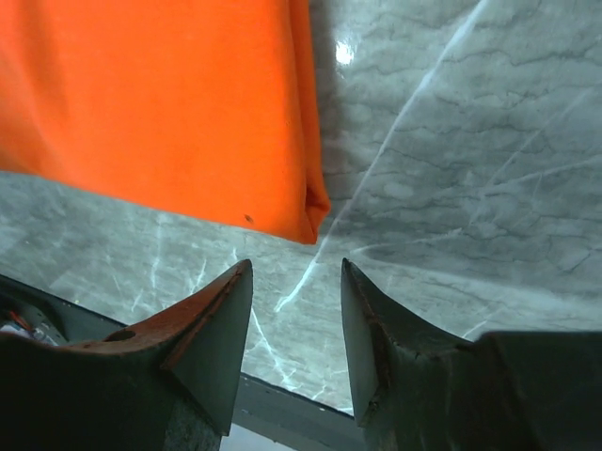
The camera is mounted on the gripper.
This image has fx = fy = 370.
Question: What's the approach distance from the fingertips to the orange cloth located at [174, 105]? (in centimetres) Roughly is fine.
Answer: Depth-wise, along the approach, the orange cloth located at [174, 105] lies in front of the fingers by 3cm.

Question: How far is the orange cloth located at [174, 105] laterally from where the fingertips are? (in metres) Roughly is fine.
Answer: The lateral offset of the orange cloth located at [174, 105] from the gripper fingertips is 0.04m to the left.

